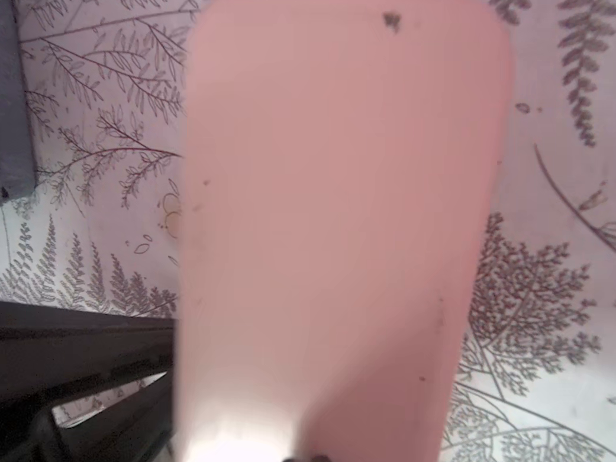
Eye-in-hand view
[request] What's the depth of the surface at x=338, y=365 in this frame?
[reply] Roughly 8.7 cm.
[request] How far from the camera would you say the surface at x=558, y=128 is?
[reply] Roughly 10.3 cm.
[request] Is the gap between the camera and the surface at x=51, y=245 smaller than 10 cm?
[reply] no
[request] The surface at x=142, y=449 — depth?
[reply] It's about 11.8 cm away.
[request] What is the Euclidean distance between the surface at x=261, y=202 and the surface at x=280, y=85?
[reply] It's about 2.3 cm.
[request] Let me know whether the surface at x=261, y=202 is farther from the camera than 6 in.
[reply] no
